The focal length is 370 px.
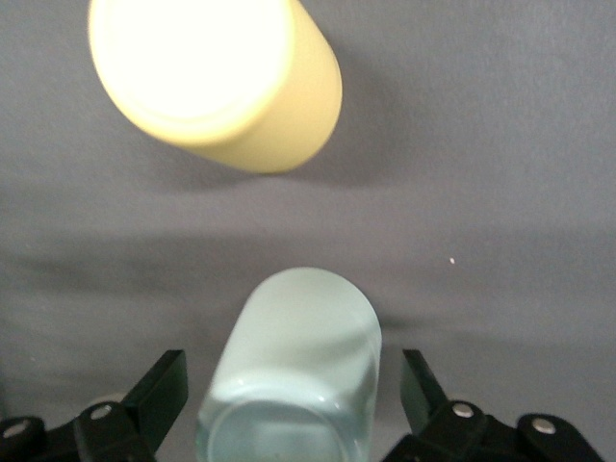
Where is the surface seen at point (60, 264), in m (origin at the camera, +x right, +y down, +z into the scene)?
(-0.137, 0.017, 0.202)

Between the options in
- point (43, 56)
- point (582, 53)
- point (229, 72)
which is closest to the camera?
point (229, 72)

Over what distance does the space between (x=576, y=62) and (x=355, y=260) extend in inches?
5.18

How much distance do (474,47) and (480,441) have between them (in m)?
0.16

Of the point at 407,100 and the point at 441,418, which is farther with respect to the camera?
the point at 407,100

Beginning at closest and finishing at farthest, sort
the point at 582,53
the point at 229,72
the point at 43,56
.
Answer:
the point at 229,72, the point at 582,53, the point at 43,56

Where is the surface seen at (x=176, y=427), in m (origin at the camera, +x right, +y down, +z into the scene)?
(-0.078, 0.114, 0.215)

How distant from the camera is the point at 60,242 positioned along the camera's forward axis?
200 millimetres

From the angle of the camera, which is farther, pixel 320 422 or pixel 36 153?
pixel 36 153

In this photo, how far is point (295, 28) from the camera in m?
0.10

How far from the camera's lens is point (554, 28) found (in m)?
0.16

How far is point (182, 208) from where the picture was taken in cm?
19.0

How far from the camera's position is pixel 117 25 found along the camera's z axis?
0.10 metres

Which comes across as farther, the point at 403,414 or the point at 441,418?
the point at 403,414

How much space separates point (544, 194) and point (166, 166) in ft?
0.60

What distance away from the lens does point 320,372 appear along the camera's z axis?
10.9 cm

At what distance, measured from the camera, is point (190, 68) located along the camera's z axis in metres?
0.10

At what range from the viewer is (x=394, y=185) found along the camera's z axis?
7.03 inches

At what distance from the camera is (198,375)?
0.678 ft

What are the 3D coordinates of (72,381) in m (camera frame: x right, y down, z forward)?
(-0.139, 0.087, 0.215)

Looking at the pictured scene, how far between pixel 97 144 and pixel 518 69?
20.4cm

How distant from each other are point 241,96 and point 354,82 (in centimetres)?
9.1

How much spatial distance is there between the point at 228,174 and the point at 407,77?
0.10 m
